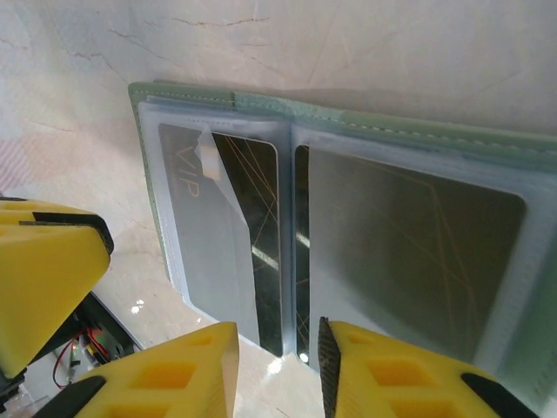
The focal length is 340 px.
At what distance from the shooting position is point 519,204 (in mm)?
65

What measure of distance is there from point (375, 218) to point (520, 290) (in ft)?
0.108

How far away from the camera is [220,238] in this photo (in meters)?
0.127

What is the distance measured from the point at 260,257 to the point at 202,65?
70 millimetres

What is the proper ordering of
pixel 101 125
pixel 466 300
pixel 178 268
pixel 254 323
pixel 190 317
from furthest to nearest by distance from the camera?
pixel 190 317, pixel 101 125, pixel 178 268, pixel 254 323, pixel 466 300

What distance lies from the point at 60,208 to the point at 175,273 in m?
0.060

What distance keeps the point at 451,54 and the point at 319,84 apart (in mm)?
33

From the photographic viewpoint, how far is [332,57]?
8.8 cm

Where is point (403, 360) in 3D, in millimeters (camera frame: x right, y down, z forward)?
(26, 31, 69)

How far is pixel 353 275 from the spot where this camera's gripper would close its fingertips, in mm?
27

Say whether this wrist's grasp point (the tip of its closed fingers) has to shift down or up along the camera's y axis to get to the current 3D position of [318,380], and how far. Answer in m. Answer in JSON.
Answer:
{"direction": "down", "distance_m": 0.038}

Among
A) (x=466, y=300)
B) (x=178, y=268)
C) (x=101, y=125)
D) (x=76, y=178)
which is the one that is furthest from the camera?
(x=76, y=178)

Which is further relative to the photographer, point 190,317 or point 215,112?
point 190,317

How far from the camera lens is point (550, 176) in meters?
0.064

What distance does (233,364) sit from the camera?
0.085m

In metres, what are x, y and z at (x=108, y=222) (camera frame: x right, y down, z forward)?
(-0.114, 0.008, 0.233)

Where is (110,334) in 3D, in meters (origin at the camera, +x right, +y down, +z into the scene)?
(-0.151, 0.115, 0.313)

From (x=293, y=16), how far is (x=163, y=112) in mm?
58

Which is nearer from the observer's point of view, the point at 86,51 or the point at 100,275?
the point at 100,275

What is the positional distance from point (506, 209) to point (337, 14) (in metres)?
0.059

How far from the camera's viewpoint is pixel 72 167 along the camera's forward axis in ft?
0.775

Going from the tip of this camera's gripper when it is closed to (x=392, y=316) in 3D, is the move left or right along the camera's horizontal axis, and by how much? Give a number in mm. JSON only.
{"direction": "right", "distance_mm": 31}

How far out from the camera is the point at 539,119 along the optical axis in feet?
0.217

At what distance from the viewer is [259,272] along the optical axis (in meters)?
0.120

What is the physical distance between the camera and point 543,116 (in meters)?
0.065

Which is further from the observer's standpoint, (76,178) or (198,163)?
(76,178)

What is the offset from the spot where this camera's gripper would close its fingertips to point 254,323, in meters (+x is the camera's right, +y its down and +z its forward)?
(-0.009, 0.010, 0.042)
